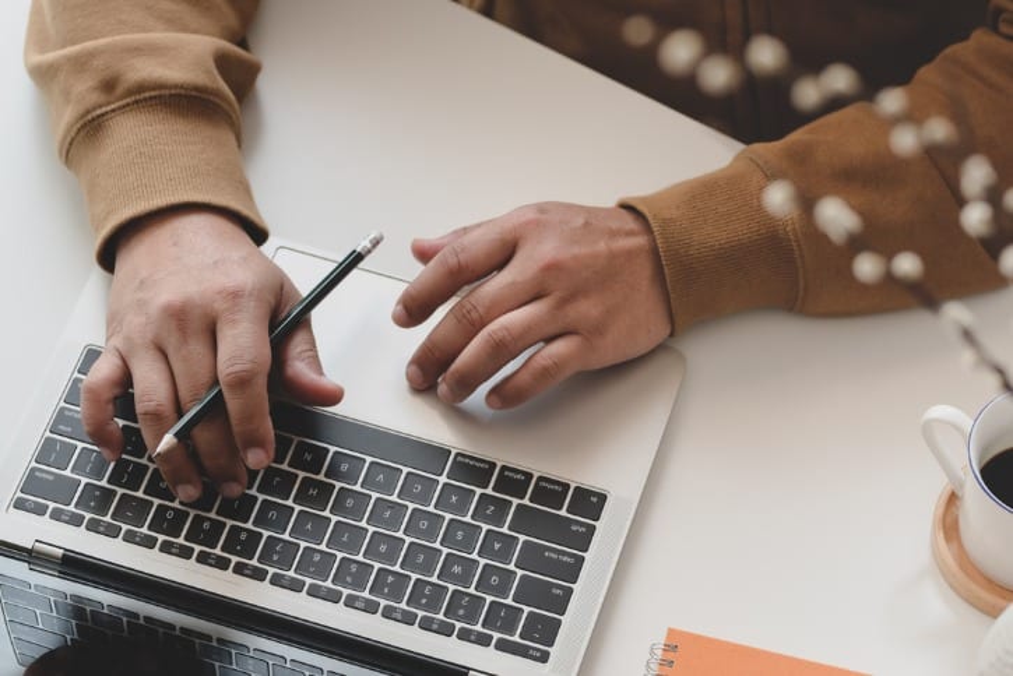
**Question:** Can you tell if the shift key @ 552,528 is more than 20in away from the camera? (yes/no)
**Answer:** yes

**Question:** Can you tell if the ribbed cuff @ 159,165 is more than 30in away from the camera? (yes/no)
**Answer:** yes

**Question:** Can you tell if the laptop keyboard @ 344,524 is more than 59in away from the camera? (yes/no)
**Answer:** no

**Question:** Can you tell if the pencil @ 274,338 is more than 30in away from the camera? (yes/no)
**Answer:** yes

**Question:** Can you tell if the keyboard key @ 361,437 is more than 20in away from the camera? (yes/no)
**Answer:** yes

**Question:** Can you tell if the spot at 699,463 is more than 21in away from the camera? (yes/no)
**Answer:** yes

